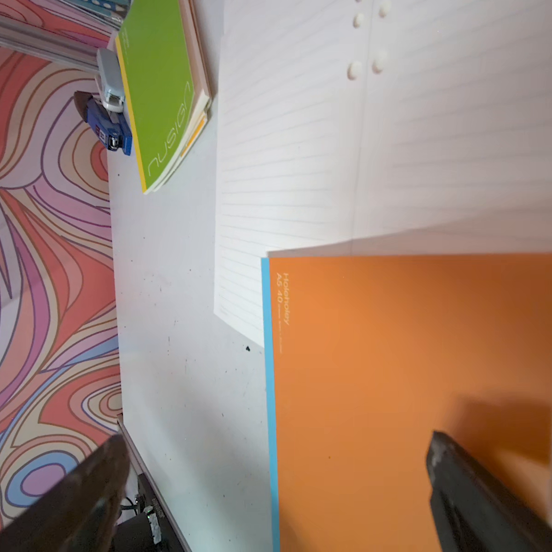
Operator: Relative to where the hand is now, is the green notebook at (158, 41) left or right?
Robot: left
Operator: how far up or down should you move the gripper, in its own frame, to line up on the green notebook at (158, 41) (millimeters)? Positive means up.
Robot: 148
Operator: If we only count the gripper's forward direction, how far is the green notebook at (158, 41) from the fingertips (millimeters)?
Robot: 322
